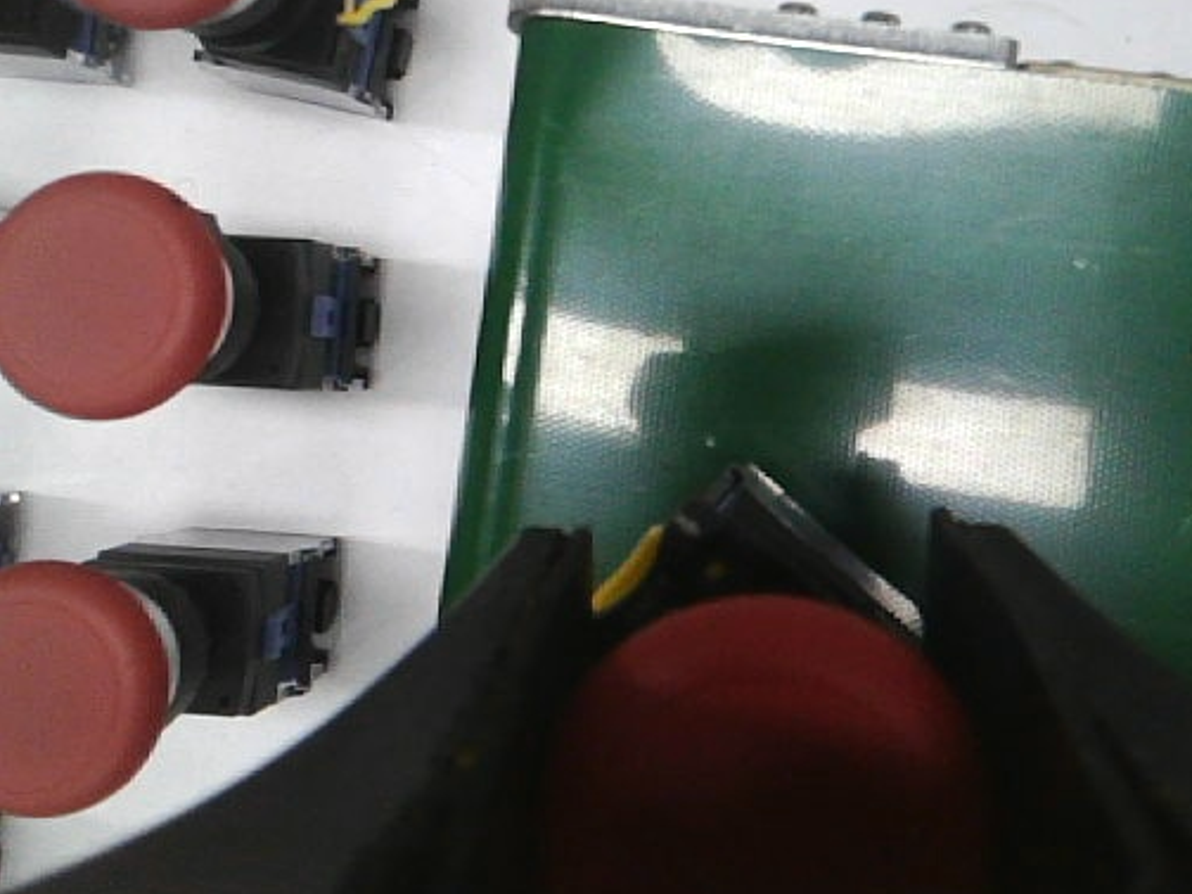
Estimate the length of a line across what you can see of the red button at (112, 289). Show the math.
Physical size: about 3.7 cm
Opposite edges: (112, 174), (112, 418)
Size in the image = 418 - 174 = 244 px
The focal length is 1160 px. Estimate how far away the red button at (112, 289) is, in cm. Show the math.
Distance from the camera = focal length * physical size / size in the image = 1160 * 3.7 / 244 = 17.6 cm
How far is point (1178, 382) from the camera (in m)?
0.18
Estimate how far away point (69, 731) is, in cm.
17.6
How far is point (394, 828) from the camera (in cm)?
6.8
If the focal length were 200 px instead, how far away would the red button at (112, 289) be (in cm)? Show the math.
Distance from the camera = focal length * physical size / size in the image = 200 * 3.7 / 244 = 3.0 cm
